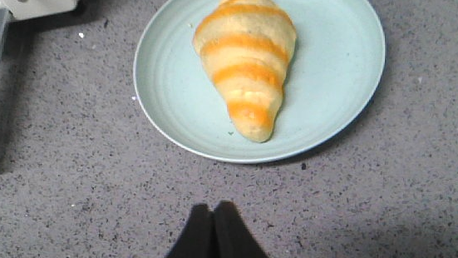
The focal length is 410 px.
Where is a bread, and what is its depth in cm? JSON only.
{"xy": [246, 55], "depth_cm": 30.7}
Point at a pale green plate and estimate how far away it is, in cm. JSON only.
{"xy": [341, 40], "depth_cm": 34.2}
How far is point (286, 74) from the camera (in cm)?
33.9
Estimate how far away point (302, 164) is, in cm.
30.1
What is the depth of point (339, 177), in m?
0.290
